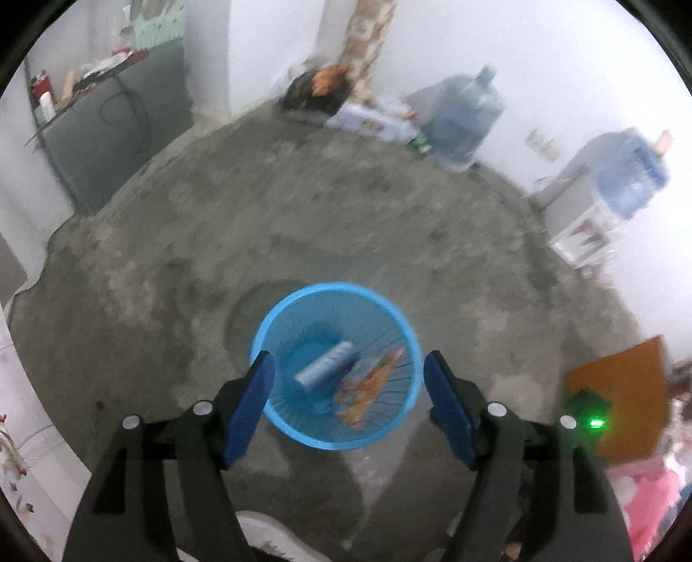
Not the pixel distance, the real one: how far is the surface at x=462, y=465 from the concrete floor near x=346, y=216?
75.8 cm
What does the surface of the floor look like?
Blotchy, stained grey
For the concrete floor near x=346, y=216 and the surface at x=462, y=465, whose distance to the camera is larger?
the concrete floor near x=346, y=216
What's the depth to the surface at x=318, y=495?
45.2 cm
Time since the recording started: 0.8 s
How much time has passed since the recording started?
0.8 seconds have passed since the recording started.
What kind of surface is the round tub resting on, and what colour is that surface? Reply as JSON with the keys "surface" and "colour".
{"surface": "bare floor", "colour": "grey"}
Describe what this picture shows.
A wide-angle view looks down past black gripper jaws at a round blue basket holding a few items on a bare grey floor, with large water bottles and household clutter along the white walls.
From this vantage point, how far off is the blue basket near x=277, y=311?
38.1 cm
